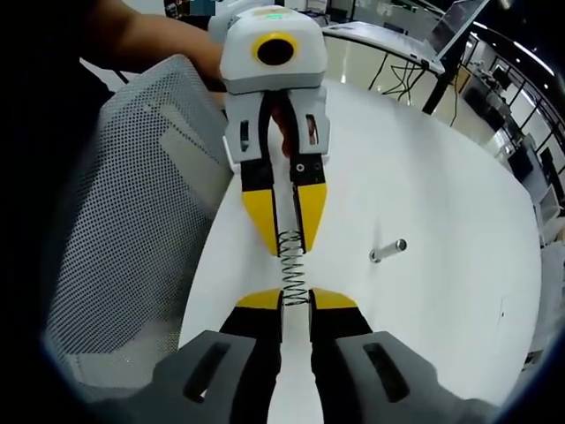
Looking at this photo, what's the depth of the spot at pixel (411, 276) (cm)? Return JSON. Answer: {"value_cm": 18.8}
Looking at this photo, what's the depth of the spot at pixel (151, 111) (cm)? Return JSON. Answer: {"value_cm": 13.7}
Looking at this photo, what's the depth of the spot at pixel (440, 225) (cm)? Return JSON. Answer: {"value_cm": 22.0}
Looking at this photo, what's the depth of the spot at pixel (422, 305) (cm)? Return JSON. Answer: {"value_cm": 17.1}
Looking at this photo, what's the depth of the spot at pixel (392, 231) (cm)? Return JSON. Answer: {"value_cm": 21.4}
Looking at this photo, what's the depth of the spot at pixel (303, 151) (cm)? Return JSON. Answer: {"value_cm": 12.9}
